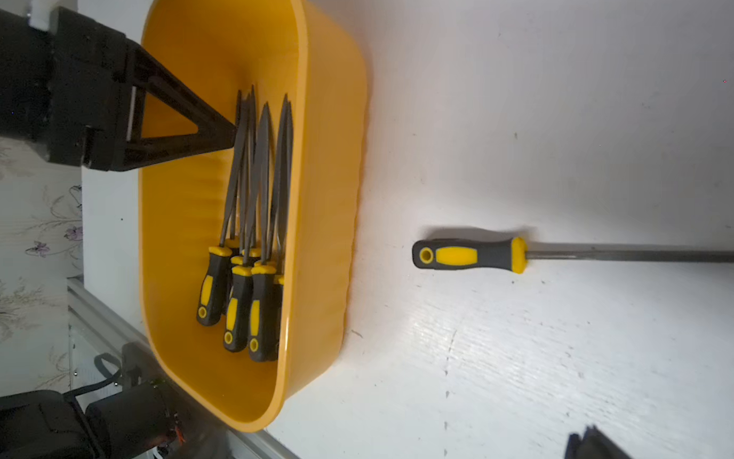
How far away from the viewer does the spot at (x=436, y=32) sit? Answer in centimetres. From where the picture was taken, the spot at (x=436, y=32) is about 19.9 centimetres away.
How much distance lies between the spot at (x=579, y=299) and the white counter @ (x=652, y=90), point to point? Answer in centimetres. The spot at (x=579, y=299) and the white counter @ (x=652, y=90) sit about 8.8 centimetres from each other.
